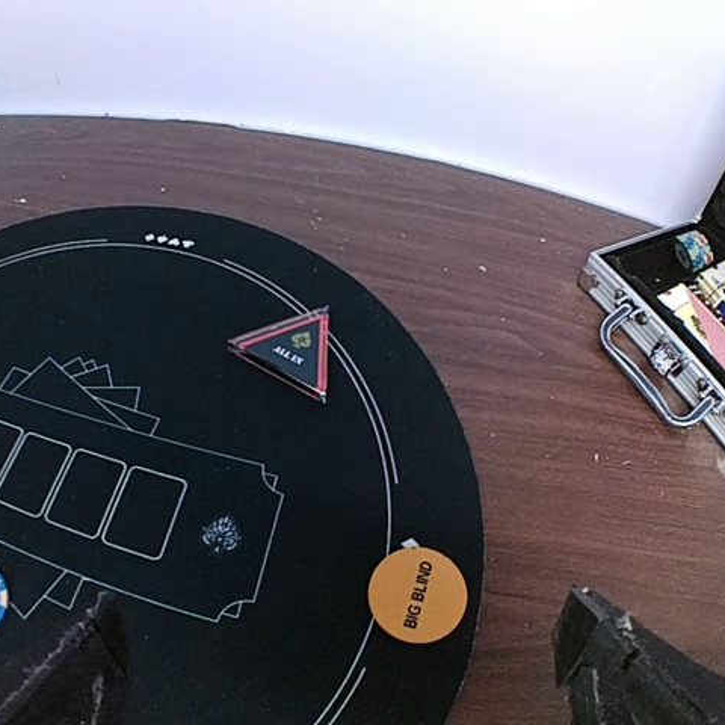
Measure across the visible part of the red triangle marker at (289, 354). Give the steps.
Physical span ≈ 5.5 cm
Endpoints: (236, 354), (327, 354)
Apparent span = 327 − 236 = 91 px
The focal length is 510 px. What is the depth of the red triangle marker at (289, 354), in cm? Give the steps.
Distance = focal length × physical span ÷ apparent span = 510 × 5.5 ÷ 91 = 30.8 cm
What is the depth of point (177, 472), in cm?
25.7
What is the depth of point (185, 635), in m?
0.20
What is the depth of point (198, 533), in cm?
23.7
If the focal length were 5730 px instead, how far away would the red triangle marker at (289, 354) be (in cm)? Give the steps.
Distance = focal length × physical span ÷ apparent span = 5730 × 5.5 ÷ 91 = 346.3 cm
